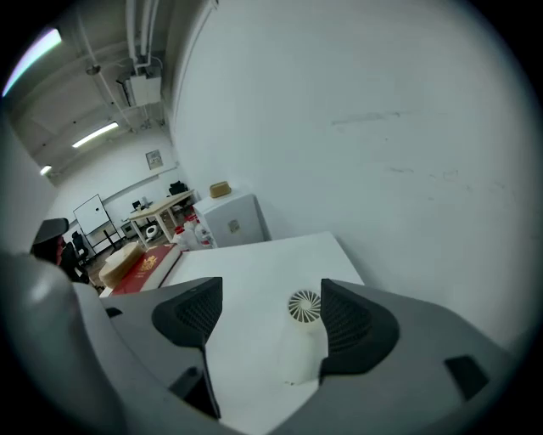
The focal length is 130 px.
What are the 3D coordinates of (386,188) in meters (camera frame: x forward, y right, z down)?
(0.241, 0.275, -0.067)

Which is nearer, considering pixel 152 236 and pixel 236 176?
pixel 236 176

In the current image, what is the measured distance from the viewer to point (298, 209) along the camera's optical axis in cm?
50.8

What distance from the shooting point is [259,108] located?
0.409m

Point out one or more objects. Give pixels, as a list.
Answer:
- small white fan [302, 307]

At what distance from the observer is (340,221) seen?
1.255ft

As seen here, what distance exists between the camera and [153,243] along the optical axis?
7.536ft

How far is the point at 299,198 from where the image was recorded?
47.9 centimetres

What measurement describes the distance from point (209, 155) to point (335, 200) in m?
1.074

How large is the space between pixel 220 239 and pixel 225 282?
36.0cm

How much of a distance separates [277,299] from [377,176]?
359 mm

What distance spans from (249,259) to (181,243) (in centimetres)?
142.9

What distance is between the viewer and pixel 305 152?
36.8cm

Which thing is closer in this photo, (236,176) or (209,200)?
(209,200)

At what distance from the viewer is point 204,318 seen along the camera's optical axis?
0.065m

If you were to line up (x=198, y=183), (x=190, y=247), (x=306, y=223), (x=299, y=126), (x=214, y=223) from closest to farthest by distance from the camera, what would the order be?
(x=299, y=126) < (x=306, y=223) < (x=214, y=223) < (x=190, y=247) < (x=198, y=183)

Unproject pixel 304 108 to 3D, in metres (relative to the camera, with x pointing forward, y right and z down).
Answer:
(0.298, 0.097, -0.308)

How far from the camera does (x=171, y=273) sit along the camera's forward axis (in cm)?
34.9
